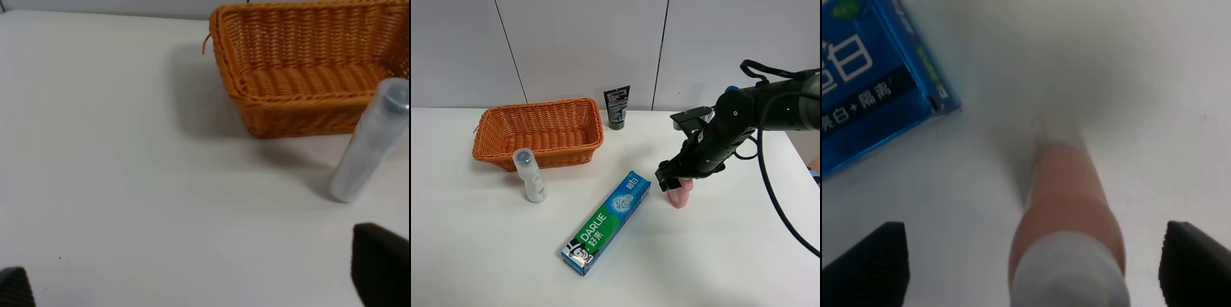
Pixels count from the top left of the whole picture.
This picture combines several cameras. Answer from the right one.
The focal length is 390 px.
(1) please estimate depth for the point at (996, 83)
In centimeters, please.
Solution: about 18.8 centimeters
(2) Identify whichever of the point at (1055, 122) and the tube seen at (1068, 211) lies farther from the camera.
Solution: the point at (1055, 122)
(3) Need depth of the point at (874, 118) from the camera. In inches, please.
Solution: about 5.9 inches
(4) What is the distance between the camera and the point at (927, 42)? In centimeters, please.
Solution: about 18.5 centimeters
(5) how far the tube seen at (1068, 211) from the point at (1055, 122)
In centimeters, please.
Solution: about 9.1 centimeters
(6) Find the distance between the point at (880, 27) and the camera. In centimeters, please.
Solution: about 14.5 centimeters
